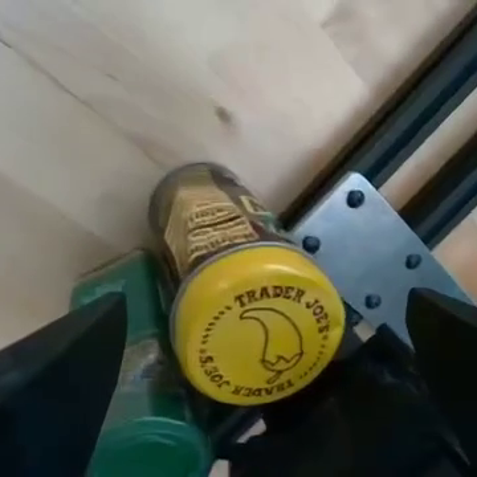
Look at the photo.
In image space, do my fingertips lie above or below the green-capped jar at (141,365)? above
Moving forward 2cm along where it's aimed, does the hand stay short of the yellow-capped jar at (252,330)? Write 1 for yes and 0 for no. 0
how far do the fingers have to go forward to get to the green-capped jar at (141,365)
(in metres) 0.024m
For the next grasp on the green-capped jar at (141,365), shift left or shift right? left
